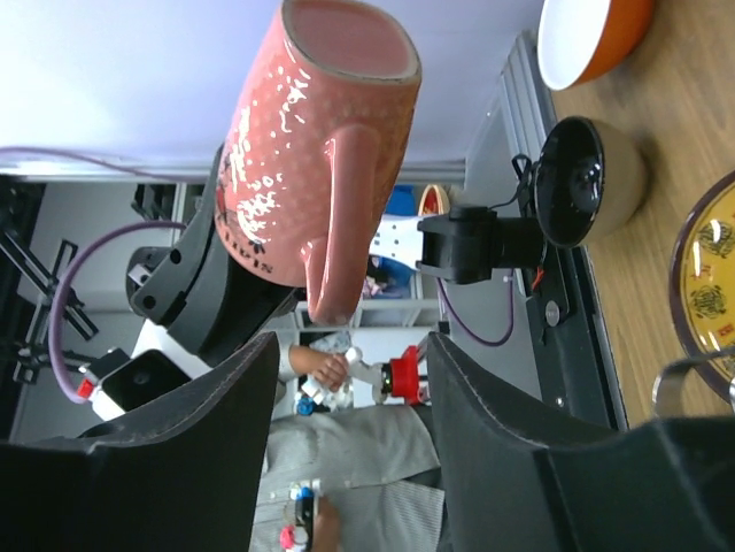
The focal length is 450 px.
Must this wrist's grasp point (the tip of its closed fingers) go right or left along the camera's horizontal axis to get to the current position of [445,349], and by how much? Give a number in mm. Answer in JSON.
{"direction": "right", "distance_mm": 26}

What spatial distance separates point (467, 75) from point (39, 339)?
2.776 feet

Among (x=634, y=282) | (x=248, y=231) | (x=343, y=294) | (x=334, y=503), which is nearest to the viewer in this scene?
(x=343, y=294)

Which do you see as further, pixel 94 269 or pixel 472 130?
pixel 94 269

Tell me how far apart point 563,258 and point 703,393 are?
8.53 inches

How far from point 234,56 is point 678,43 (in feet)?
1.74

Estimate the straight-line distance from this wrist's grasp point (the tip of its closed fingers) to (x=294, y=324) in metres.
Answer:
2.42

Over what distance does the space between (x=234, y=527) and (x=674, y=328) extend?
336 mm

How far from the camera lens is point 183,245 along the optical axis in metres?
0.24

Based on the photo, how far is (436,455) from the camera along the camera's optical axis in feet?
3.74

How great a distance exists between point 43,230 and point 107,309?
0.60 meters

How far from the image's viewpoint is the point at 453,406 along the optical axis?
0.10 metres

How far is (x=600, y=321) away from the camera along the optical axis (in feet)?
1.49

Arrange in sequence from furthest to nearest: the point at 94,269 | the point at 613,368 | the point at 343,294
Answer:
the point at 94,269 → the point at 613,368 → the point at 343,294

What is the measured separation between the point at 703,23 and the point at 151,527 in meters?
0.42

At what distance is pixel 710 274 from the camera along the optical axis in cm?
30.5

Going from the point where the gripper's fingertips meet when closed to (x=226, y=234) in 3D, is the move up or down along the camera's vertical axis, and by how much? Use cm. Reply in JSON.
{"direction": "up", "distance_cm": 3.7}

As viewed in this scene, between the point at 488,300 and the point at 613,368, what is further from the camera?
the point at 488,300

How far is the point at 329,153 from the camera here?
0.13 metres

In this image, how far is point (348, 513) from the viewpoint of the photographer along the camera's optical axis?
103.5 cm

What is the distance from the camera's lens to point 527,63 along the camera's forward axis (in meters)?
0.59

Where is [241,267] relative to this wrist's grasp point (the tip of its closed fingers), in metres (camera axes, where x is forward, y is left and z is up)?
(0.092, 0.063, 0.026)

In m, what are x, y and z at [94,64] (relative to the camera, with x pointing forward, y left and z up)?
(0.632, 0.391, 0.302)

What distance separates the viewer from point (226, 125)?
2.493 ft

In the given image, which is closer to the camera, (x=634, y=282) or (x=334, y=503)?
(x=634, y=282)

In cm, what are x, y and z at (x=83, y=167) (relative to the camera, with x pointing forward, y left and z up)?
(84.6, 54.5, 21.0)

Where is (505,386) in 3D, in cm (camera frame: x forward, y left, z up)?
(9.3, -2.8, -2.2)
